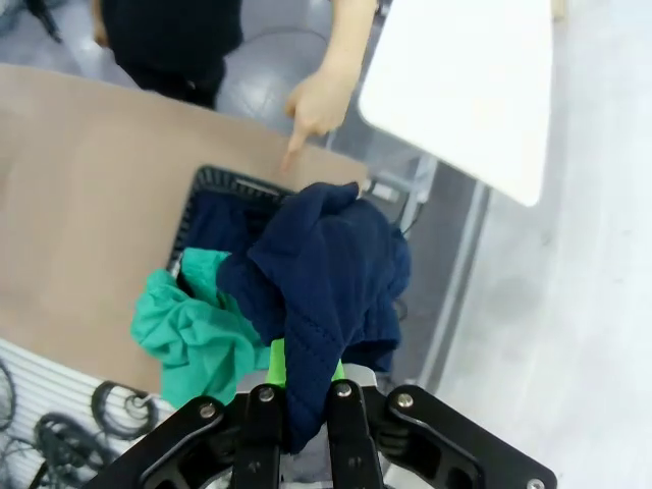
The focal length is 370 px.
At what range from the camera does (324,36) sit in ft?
5.497

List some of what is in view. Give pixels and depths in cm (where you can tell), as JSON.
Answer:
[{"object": "green garment", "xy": [195, 325], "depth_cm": 46.8}, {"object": "basket", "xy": [219, 183], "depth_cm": 63.8}, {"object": "navy garment", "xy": [326, 275]}]

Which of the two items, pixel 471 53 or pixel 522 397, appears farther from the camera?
pixel 522 397

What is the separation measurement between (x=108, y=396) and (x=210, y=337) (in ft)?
1.841

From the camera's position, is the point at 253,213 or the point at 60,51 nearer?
the point at 253,213

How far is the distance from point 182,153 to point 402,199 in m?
1.289

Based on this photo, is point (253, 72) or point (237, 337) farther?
point (253, 72)

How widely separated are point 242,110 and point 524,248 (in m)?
1.433

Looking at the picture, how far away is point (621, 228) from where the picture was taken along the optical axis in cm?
104.4

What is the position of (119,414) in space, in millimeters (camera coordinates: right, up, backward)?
(-525, -408, -783)

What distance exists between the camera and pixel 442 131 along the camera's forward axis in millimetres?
849

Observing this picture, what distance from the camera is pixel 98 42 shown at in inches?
29.99

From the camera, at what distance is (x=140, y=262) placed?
0.669m

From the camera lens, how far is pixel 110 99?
2.082 ft

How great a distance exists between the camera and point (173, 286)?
51.5cm

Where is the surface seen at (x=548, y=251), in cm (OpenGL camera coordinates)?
(94.9, 1.2, -138.6)

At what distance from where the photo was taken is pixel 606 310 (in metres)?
1.031

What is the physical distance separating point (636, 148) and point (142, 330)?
164.5 centimetres
